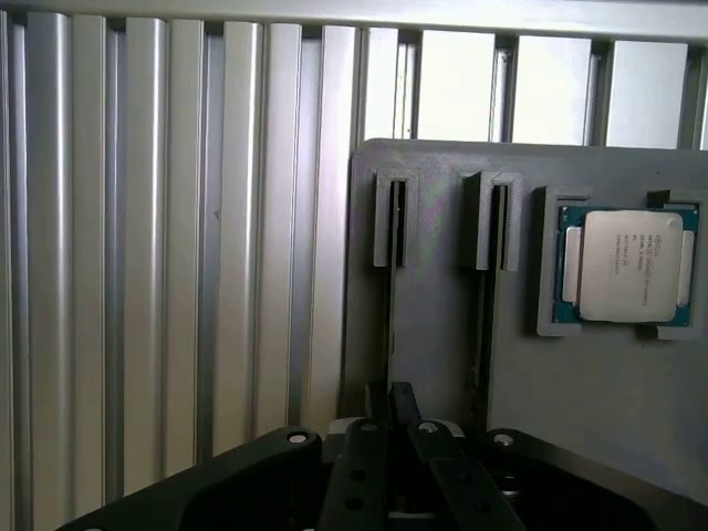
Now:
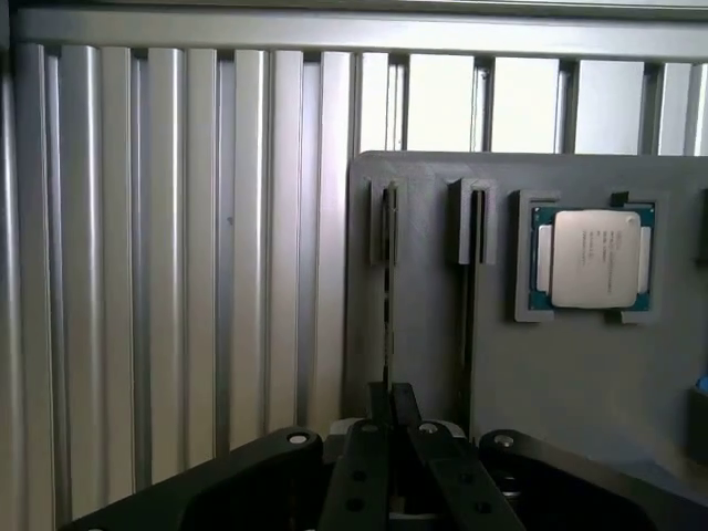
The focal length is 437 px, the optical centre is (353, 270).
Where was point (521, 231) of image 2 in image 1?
[546, 233]
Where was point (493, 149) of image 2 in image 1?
[515, 140]
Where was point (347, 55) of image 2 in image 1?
[352, 31]
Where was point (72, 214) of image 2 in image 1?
[38, 203]
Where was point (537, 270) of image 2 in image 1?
[563, 278]
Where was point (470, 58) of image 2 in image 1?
[491, 36]
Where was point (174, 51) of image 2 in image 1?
[155, 21]
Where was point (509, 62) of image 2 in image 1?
[535, 42]
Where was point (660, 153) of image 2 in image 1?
[702, 147]
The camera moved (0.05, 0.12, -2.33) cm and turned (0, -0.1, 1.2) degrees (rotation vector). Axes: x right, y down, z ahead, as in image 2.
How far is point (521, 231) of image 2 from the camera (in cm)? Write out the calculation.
Match in image 1: (546, 233)
Lens distortion: small
With the camera's turn undone = (546, 233) rotated by (0, 0.1, -1.2) degrees = (546, 229)
Disparity in x = 546 - 521 = 25 px
Pixels from centre = 546 - 353 = 193 px
Depth = (focal length * move right - pixels from centre * move ahead) / disparity = (437 * 0.05 - 193 * (-2.33)) / 25 = (21.85 - (-449.69)) / 25 = 471.54 / 25 = 18.9 cm
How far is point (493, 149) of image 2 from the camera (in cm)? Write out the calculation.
Match in image 1: (515, 140)
Lens distortion: small
With the camera's turn undone = (515, 140) rotated by (0, 0.1, -1.2) degrees = (513, 137)
Disparity in x = 513 - 493 = 20 px
Pixels from centre = 513 - 353 = 160 px
Depth = (focal length * move right - pixels from centre * move ahead) / disparity = (437 * 0.05 - 160 * (-2.33)) / 20 = (21.85 - (-372.8)) / 20 = 394.65 / 20 = 19.7 cm
